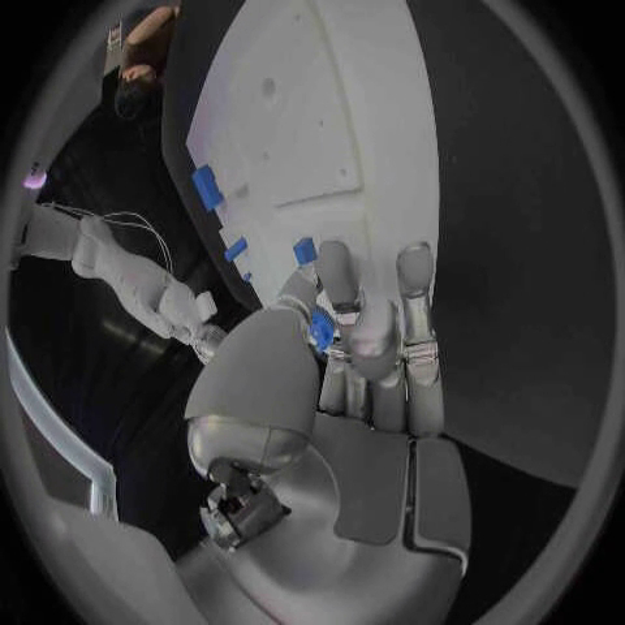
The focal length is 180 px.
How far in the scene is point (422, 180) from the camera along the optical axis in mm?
88

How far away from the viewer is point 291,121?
0.109m

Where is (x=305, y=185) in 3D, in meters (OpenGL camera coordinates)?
(-0.009, 0.087, -0.139)

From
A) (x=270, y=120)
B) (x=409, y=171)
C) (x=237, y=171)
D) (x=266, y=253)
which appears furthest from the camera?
(x=266, y=253)

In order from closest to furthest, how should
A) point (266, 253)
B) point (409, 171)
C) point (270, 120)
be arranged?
point (409, 171)
point (270, 120)
point (266, 253)

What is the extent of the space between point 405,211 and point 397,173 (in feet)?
0.071

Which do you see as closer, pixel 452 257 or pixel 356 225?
pixel 452 257

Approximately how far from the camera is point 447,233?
3.83 inches

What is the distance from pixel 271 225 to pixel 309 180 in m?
0.095

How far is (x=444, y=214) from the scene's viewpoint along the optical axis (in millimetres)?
92

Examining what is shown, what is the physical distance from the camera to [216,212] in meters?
0.331

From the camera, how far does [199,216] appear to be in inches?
17.33

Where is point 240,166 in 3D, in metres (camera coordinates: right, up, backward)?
(-0.093, 0.144, -0.179)

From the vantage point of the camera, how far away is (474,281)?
0.098 meters

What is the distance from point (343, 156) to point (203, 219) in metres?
0.492

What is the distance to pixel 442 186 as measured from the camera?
83 mm

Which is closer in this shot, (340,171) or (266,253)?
(340,171)

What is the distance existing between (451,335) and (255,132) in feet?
0.792

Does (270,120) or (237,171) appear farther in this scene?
(237,171)

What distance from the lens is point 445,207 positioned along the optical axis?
0.293 ft

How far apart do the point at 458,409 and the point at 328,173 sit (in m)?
0.256

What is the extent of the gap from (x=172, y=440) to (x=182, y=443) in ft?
0.434

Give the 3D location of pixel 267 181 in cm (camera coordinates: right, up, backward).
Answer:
(-5.1, 11.1, -16.6)
